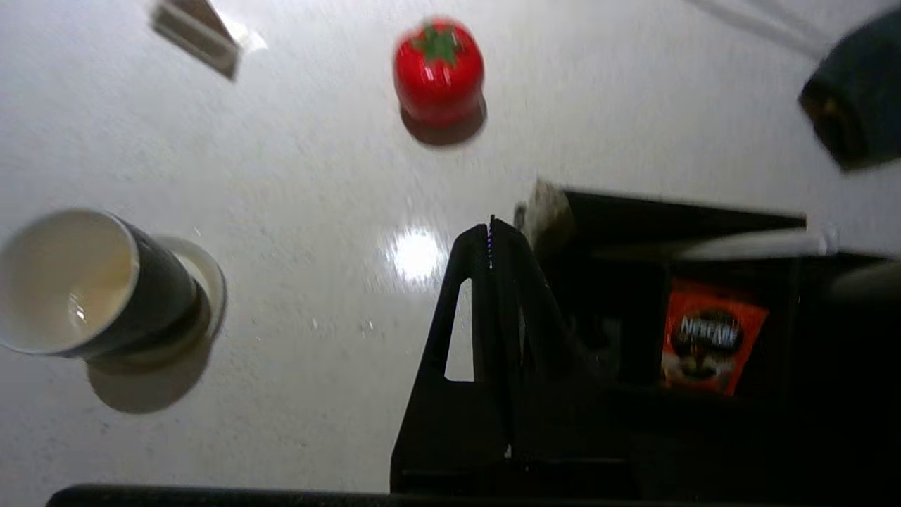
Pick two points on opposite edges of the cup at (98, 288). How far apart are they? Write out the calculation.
Real size ≈ 8.9 cm
Opposite edges: (98, 211), (98, 355)
Size in pixels = 355 - 211 = 144 px
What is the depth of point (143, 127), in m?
0.407
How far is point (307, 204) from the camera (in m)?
0.384
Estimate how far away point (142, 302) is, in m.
0.274
